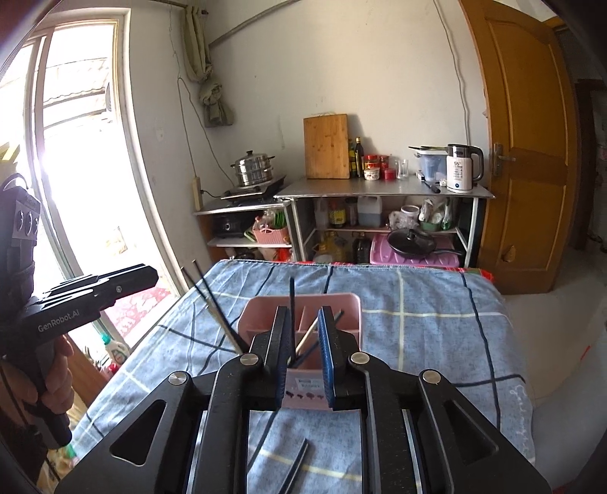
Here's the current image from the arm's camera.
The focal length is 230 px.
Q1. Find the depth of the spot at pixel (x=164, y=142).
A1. 1.183 metres

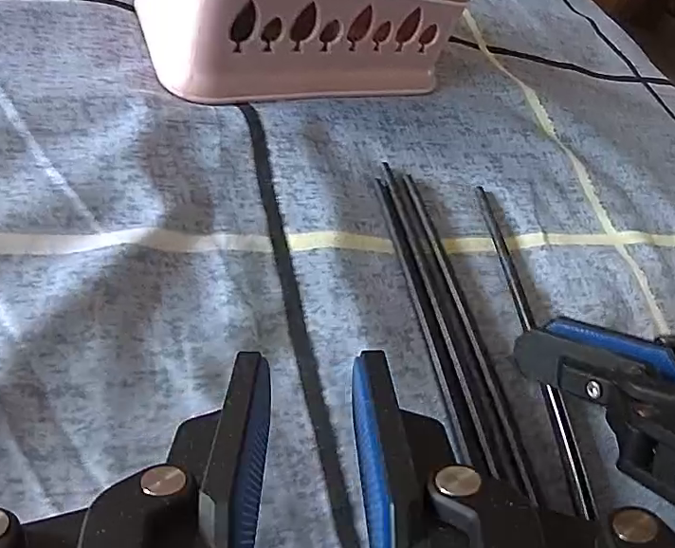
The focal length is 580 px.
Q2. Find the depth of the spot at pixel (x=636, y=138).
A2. 0.335 metres

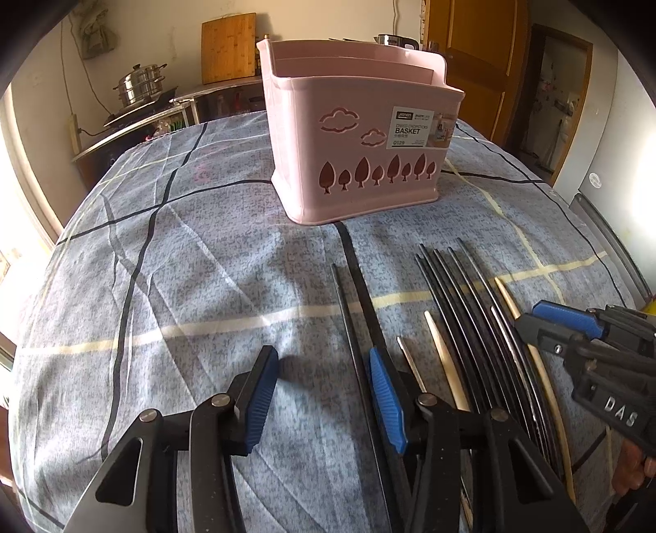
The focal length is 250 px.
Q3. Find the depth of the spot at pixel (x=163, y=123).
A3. 0.825 metres

